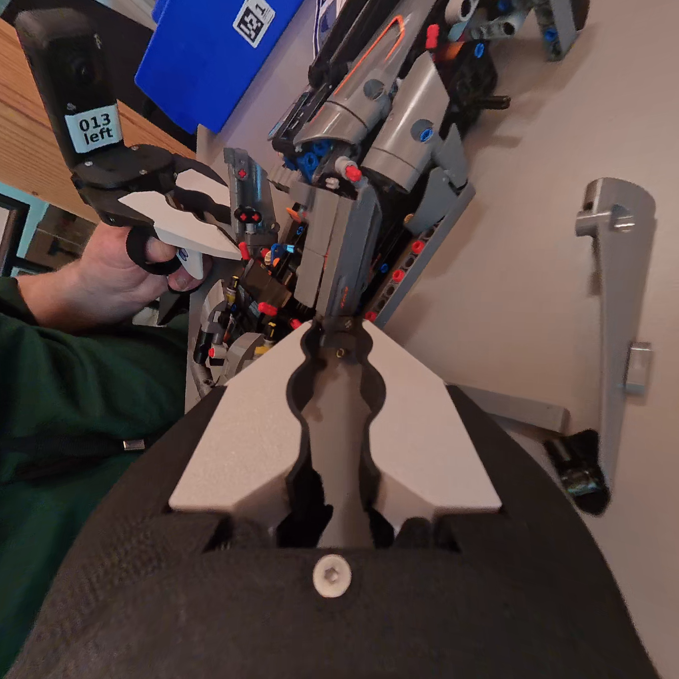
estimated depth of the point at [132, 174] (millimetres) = 250
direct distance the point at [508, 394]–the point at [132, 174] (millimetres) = 296
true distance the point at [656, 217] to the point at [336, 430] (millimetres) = 149
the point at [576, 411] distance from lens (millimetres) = 104
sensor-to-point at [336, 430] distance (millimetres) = 170
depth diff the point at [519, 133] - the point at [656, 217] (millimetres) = 41
